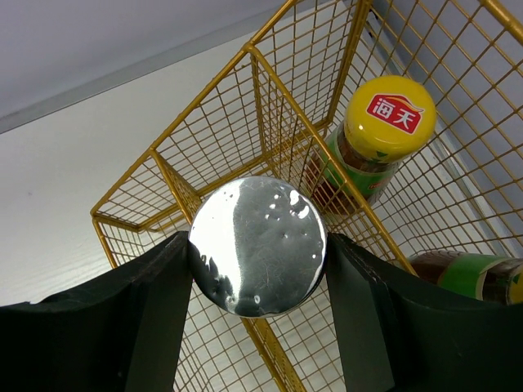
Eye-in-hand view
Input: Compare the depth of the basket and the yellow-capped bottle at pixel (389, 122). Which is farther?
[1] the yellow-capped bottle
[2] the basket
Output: 2
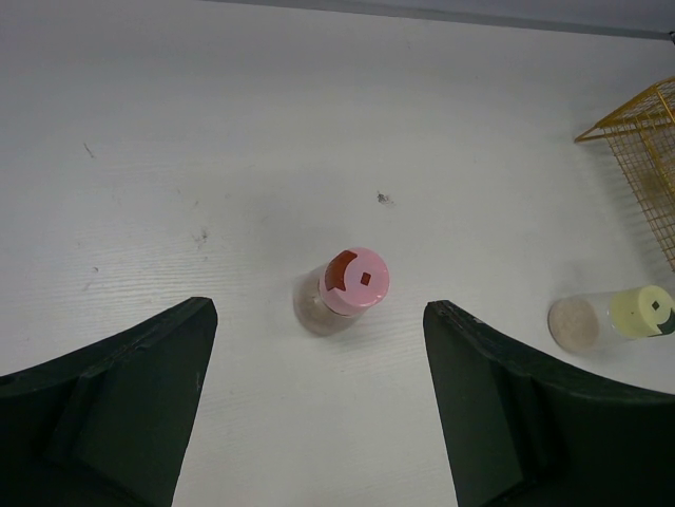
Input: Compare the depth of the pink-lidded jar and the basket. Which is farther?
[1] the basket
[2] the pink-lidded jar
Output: 1
